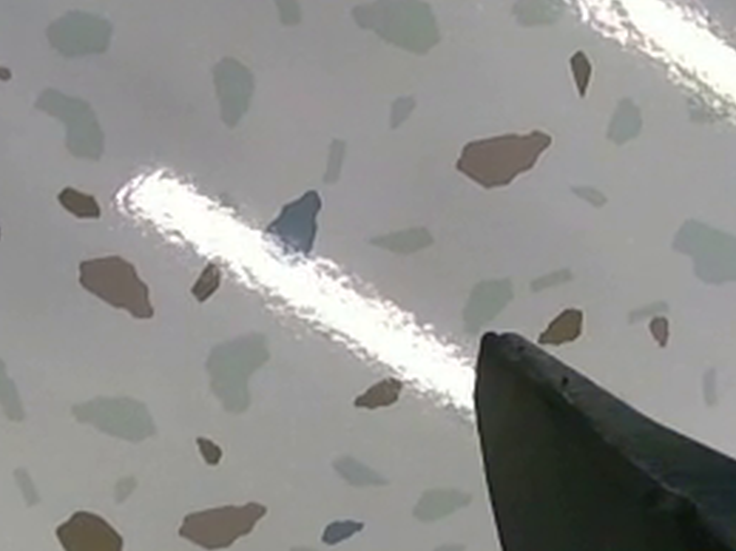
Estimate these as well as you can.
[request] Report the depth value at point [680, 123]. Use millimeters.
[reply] about 273 millimeters
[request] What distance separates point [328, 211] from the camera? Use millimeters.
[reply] about 266 millimeters
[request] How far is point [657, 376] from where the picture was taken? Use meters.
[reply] about 0.299 meters
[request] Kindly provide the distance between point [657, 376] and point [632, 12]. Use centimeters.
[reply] about 9.6 centimeters
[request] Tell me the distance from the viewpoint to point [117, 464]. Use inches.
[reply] about 11.1 inches
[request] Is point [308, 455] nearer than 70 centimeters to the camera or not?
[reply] yes
